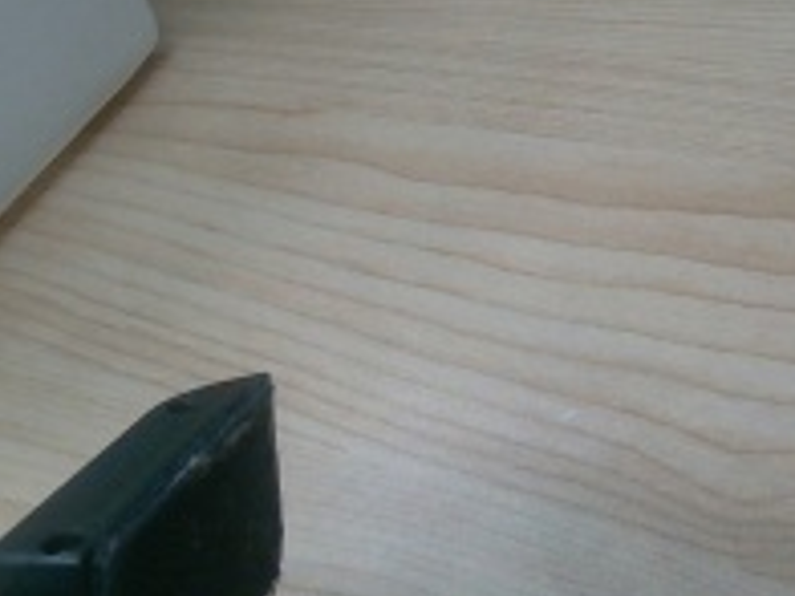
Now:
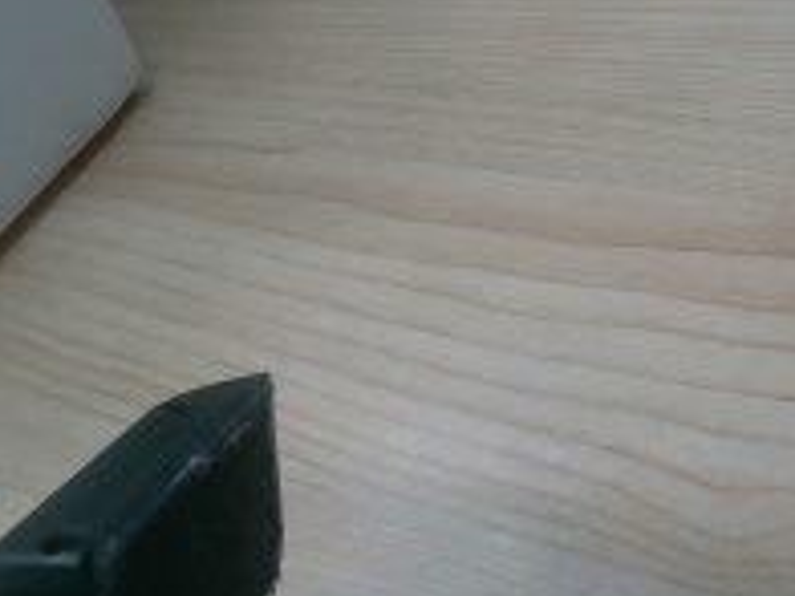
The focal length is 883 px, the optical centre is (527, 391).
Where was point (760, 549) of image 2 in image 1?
[774, 511]
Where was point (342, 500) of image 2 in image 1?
[357, 458]
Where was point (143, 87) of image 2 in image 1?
[162, 49]
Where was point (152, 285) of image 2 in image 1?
[169, 246]
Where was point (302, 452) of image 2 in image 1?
[317, 410]
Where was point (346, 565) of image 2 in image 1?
[360, 522]
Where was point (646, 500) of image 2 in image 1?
[660, 461]
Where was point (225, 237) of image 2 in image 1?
[242, 198]
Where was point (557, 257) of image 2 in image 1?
[574, 219]
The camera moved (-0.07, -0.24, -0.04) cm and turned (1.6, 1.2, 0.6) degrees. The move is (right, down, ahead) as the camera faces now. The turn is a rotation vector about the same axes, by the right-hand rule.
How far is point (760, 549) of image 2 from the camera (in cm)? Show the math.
Match in image 1: (774, 511)
Lens distortion: small
Corrected for the turn = (774, 511) rotated by (-1.6, -1.2, -0.6) degrees = (757, 533)
Parallax in y = 533 − 549 = -16 px
Pixels from centre = 533 − 391 = 142 px
Depth = (focal length × move down − pixels from centre × move ahead) / parallax = (883 × (-0.24) − 142 × (-0.04)) / (-16) = (-211.92 − (-5.68)) / (-16) = -206.24 / (-16) = 12.9 cm
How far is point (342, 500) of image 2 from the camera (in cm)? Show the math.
Match in image 1: (357, 458)
Lens distortion: small
Corrected for the turn = (357, 458) rotated by (-1.6, -1.2, -0.6) degrees = (338, 485)
Parallax in y = 485 − 500 = -15 px
Pixels from centre = 485 − 391 = 94 px
Depth = (focal length × move down − pixels from centre × move ahead) / parallax = (883 × (-0.24) − 94 × (-0.04)) / (-15) = (-211.92 − (-3.76)) / (-15) = -208.16 / (-15) = 13.9 cm
